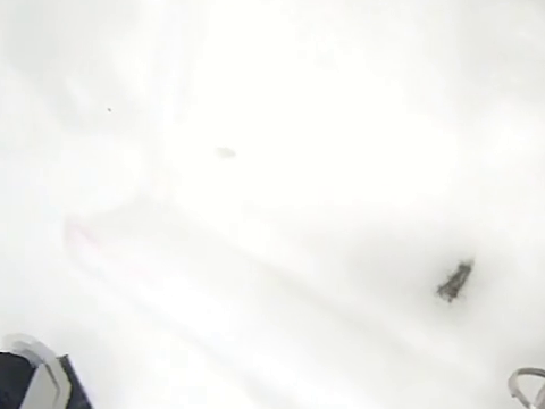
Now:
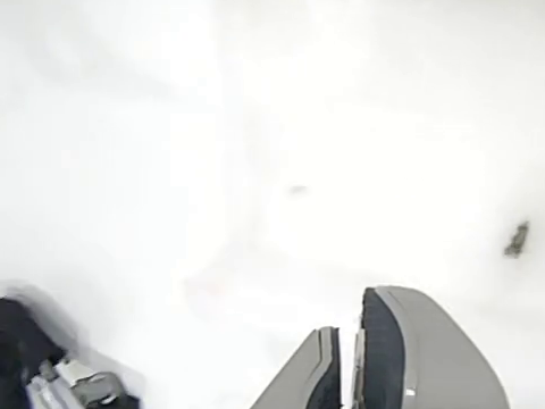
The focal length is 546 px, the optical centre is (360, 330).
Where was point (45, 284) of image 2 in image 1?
[51, 341]
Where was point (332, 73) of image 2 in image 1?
[356, 111]
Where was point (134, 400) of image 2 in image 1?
out of view
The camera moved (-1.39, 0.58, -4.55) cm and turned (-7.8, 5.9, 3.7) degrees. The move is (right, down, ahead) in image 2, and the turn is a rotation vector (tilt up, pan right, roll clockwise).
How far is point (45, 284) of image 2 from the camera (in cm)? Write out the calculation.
Same point in image 1: (51, 341)
Lens distortion: small
With the camera's turn undone = (51, 341) rotated by (7.8, -5.9, -3.7) degrees = (-31, 288)
Shift in x = -31 - 45 = -76 px
Pixels from centre = -31 - 360 = -391 px
Depth = (focal length * move right - pixels from centre * move ahead) / shift = (546 * (-1.39) - (-391) * (-4.55)) / (-76) = (-758.94 - 1779.05) / (-76) = -2537.99 / (-76) = 33.4 cm
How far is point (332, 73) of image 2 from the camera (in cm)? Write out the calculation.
Same point in image 1: (356, 111)
Lens distortion: small
With the camera's turn undone = (356, 111) rotated by (7.8, -5.9, -3.7) degrees = (279, 20)
Shift in x = 279 - 332 = -53 px
Pixels from centre = 279 - 360 = -81 px
Depth = (focal length * move right - pixels from centre * move ahead) / shift = (546 * (-1.39) - (-81) * (-4.55)) / (-53) = (-758.94 - 368.55) / (-53) = -1127.49 / (-53) = 21.3 cm
